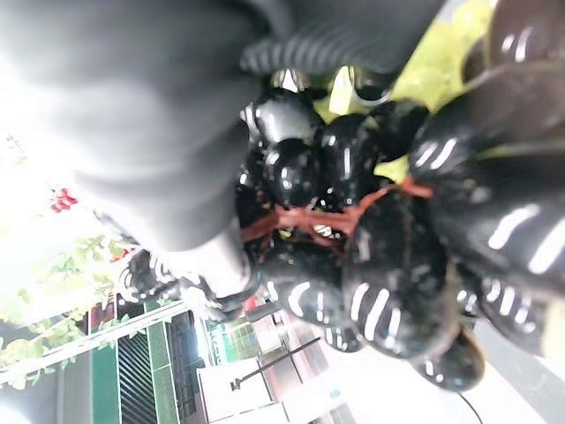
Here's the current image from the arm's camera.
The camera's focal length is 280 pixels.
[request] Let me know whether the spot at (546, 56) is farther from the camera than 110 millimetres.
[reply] no
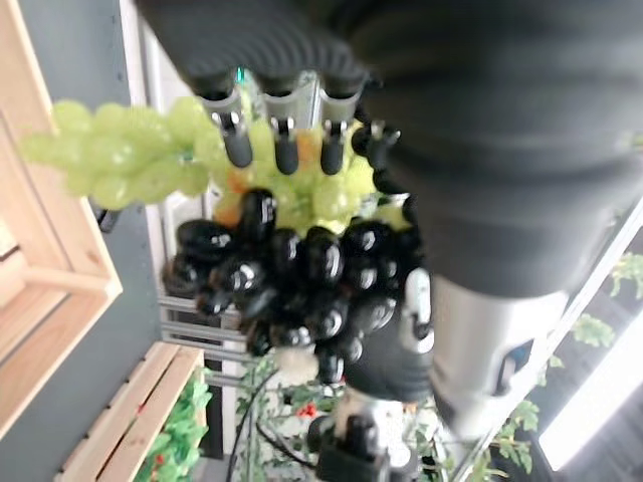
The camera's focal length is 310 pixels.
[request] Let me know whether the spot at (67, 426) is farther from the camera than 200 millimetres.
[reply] yes
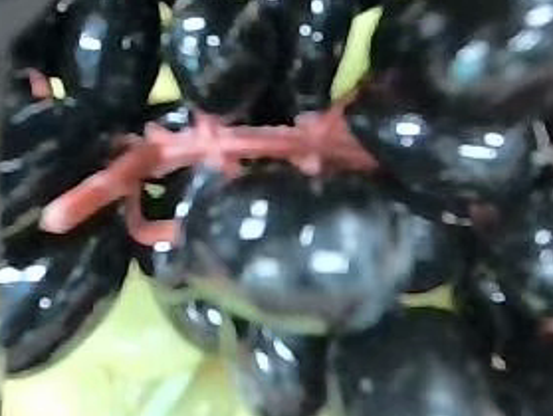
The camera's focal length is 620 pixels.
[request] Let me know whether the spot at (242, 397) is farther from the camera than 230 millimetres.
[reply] no
